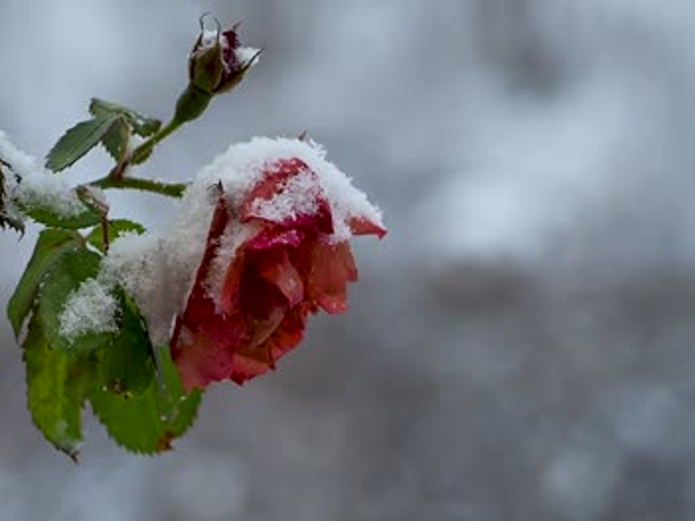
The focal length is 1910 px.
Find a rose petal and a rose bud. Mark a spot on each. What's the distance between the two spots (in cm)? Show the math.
Rose petal: pixel (204, 320), depth ≈ 41.4 cm
Rose bud: pixel (265, 257), depth ≈ 41.1 cm
Difference in the image plane ≈ 1.9 cm
Depth difference = 41.4 − 41.1 = 0.3 cm
Distance = √(difference in the image plane² + depth difference²) = √(1.9² + 0.3²) = 1.9 cm
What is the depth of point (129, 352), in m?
0.429
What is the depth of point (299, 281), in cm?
41.5
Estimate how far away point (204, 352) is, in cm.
41.7
